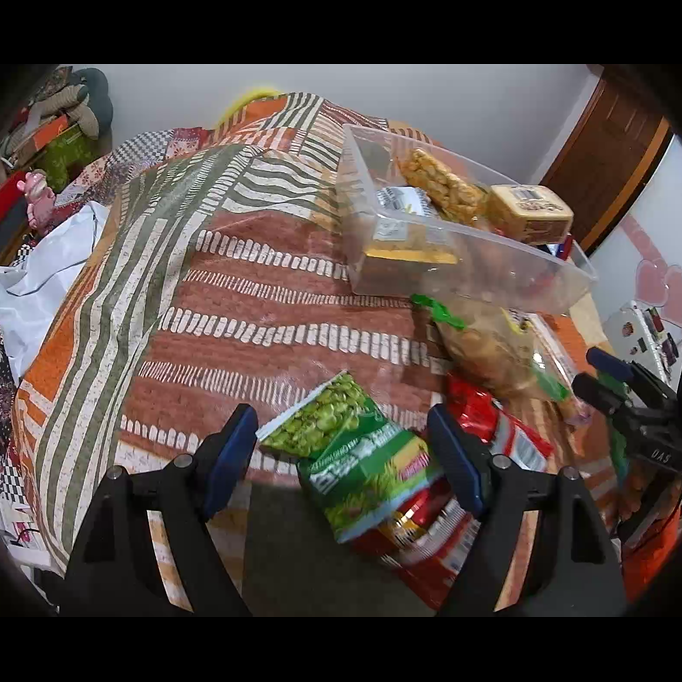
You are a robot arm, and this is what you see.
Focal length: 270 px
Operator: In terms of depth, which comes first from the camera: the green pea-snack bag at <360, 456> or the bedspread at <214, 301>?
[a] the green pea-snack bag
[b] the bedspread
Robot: a
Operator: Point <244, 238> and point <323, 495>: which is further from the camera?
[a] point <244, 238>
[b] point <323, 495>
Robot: a
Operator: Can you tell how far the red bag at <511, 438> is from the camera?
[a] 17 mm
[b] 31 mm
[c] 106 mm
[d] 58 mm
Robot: c
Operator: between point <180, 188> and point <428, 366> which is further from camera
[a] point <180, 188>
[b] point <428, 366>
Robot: a
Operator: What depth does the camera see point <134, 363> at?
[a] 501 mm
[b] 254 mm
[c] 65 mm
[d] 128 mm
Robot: d
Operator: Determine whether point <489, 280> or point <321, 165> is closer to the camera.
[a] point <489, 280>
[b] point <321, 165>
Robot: a
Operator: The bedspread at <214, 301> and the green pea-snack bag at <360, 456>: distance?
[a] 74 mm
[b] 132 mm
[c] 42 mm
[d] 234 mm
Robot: b
